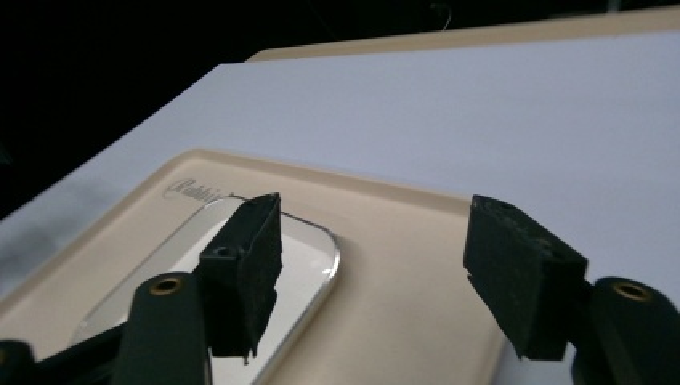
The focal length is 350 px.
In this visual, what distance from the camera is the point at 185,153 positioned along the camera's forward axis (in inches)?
15.74

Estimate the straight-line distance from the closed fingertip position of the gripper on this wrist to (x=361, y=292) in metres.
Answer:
0.106

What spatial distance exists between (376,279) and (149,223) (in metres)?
0.242

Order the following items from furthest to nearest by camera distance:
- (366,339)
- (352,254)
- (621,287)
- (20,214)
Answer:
(20,214) > (352,254) > (366,339) > (621,287)

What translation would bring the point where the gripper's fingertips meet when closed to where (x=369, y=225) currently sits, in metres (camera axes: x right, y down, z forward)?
(0.012, 0.016, 0.127)

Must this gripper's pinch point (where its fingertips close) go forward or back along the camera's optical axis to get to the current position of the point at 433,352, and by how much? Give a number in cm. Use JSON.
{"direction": "forward", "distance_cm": 5.5}

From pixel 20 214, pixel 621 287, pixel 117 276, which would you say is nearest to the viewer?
pixel 621 287

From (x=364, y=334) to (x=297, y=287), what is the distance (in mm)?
57

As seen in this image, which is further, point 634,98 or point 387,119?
point 387,119

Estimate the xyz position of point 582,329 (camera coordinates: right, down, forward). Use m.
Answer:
(0.045, 0.025, 0.064)

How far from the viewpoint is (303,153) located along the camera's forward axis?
34.3 cm

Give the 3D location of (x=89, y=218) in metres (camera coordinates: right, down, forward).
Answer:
(-0.275, 0.030, 0.380)

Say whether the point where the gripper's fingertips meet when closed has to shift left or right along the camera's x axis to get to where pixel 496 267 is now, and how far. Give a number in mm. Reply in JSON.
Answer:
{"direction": "right", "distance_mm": 29}

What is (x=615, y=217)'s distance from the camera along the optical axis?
18.9 centimetres

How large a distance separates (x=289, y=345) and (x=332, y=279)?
0.149ft

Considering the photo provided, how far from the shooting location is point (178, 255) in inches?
11.11

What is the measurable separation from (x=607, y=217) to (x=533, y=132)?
0.089 m

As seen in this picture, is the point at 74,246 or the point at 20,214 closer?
the point at 74,246

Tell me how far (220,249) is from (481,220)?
0.208 feet

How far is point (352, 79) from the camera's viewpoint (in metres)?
0.429

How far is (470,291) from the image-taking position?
7.19 inches

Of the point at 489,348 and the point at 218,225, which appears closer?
the point at 489,348

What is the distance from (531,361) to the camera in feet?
0.493

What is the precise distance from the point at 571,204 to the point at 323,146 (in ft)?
0.696

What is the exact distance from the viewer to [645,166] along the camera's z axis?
0.673 ft

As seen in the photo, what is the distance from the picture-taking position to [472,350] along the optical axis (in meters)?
0.161

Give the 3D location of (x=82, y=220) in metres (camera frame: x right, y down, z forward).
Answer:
(-0.285, 0.032, 0.384)
